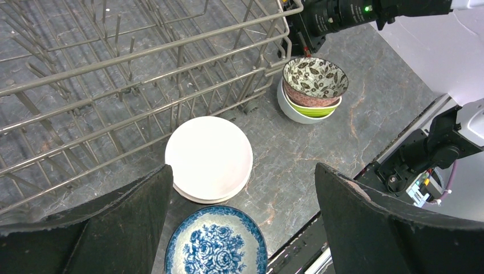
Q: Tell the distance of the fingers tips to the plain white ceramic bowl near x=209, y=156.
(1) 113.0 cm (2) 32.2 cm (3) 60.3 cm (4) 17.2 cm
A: 4
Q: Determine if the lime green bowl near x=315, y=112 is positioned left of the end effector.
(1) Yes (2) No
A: 2
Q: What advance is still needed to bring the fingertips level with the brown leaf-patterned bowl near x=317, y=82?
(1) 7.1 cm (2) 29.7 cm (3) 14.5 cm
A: 2
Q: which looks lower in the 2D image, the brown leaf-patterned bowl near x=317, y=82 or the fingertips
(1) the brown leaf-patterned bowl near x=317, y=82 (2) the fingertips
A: 2
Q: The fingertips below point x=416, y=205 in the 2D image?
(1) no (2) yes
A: 1
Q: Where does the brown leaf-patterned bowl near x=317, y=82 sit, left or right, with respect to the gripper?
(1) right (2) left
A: 1
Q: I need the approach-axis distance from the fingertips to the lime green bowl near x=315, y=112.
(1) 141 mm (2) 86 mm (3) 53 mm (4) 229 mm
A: 4
